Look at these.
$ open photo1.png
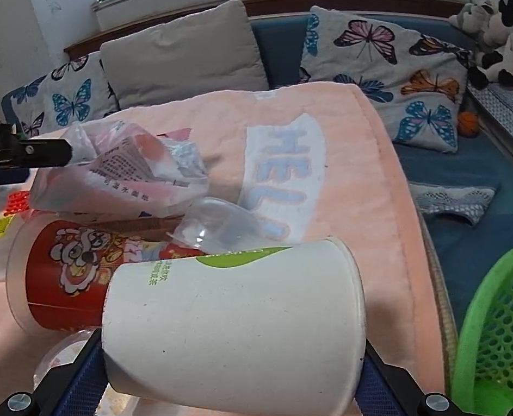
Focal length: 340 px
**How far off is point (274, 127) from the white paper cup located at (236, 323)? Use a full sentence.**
From the white paper cup located at (236, 323) to point (274, 127) it is 36.1 cm.

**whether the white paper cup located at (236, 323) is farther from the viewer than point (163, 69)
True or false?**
false

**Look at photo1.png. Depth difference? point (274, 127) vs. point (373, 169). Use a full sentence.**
Point (274, 127) is farther from the camera than point (373, 169) by 10.7 cm.

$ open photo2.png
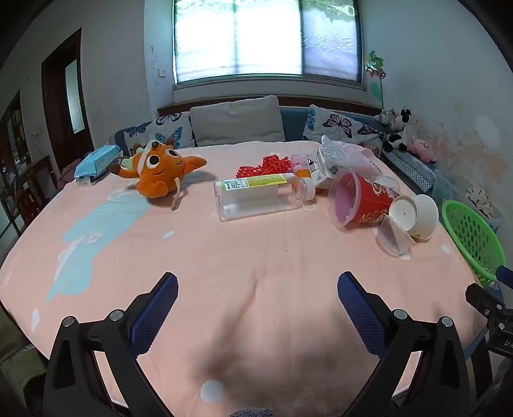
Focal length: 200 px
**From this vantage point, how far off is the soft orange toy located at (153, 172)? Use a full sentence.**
The camera sees the soft orange toy located at (153, 172) at a depth of 34.7 cm.

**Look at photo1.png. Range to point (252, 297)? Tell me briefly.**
Point (252, 297) lies at roughly 9.5 cm from the camera.

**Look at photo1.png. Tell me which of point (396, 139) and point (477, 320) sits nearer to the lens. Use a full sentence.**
Between point (477, 320) and point (396, 139), the nearer to the camera turns out to be point (477, 320).

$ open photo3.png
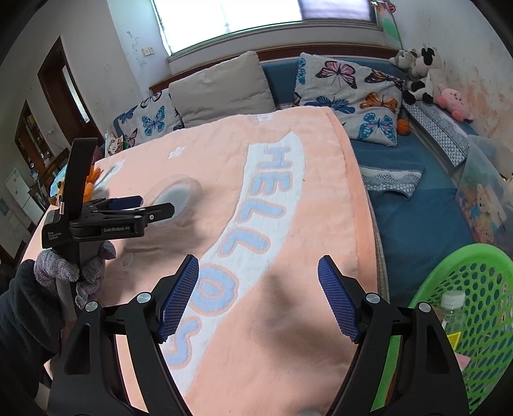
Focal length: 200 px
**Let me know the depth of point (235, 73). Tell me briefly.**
The photo places point (235, 73) at a depth of 87.3 cm.

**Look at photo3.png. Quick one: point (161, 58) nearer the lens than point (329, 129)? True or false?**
false

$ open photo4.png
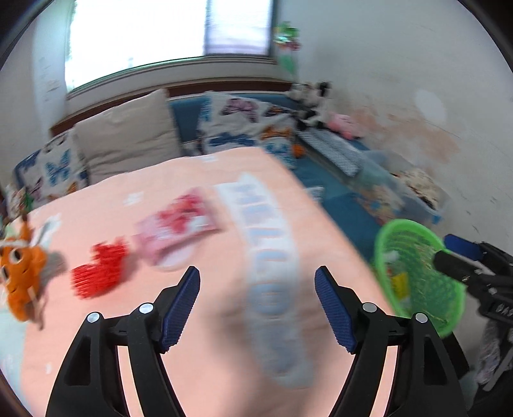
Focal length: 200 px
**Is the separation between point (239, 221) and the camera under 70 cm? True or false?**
true

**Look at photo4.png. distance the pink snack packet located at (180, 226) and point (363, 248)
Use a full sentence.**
The estimated distance from point (363, 248) to the pink snack packet located at (180, 226) is 67.1 cm.

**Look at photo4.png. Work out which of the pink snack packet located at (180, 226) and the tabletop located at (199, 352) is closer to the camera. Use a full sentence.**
Between the tabletop located at (199, 352) and the pink snack packet located at (180, 226), the nearer to the camera turns out to be the tabletop.

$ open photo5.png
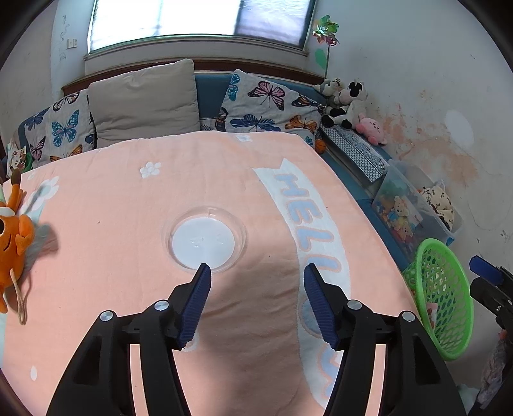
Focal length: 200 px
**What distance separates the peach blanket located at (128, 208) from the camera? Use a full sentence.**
The depth of the peach blanket located at (128, 208) is 23.4 cm.

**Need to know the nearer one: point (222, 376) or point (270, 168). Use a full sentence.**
Of point (222, 376) and point (270, 168), the one in front from the camera's view is point (222, 376).

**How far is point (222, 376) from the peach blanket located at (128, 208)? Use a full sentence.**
The real-world distance between point (222, 376) and the peach blanket located at (128, 208) is approximately 23.6 cm.

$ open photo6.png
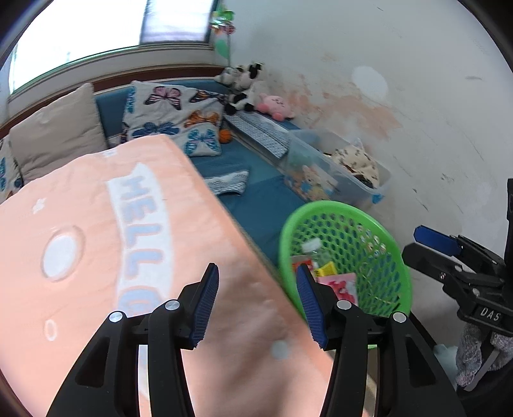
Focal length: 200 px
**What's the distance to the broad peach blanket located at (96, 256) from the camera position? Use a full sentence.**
By my estimate, the broad peach blanket located at (96, 256) is 19.4 cm from the camera.

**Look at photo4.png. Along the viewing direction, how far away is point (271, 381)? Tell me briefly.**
The distance between the lens and point (271, 381) is 15.7 cm.

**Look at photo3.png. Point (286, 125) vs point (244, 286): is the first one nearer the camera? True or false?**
false

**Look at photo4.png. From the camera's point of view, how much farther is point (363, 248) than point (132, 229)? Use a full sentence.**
How much farther point (363, 248) is than point (132, 229) from the camera: 37.6 cm.

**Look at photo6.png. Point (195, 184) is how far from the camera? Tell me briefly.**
Point (195, 184) lies at roughly 32.8 cm from the camera.

